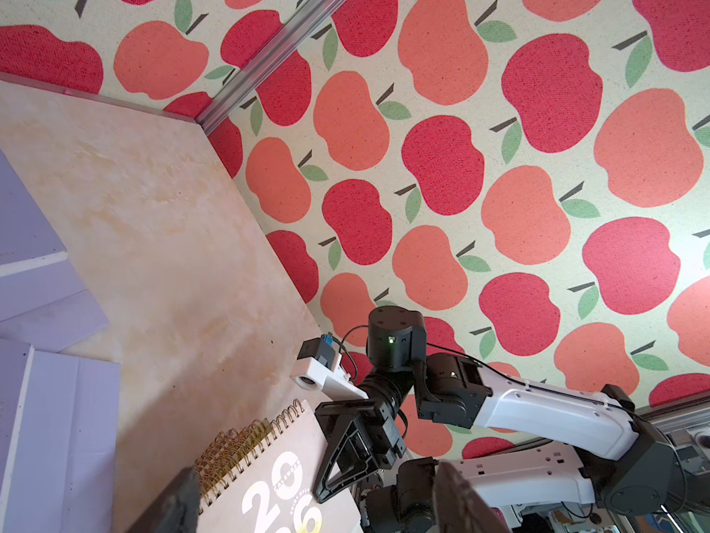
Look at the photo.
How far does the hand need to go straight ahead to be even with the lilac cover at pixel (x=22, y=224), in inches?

About 9.3in, forward only.

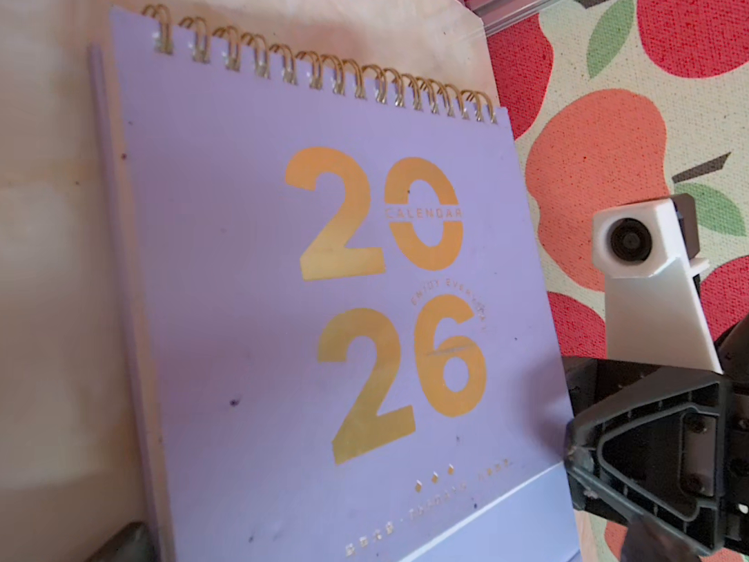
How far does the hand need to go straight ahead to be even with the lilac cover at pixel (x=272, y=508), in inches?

About 0.3in, forward only.

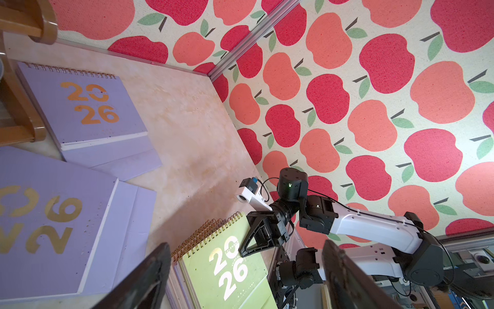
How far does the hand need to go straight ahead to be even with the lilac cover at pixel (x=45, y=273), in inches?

About 2.3in, forward only.

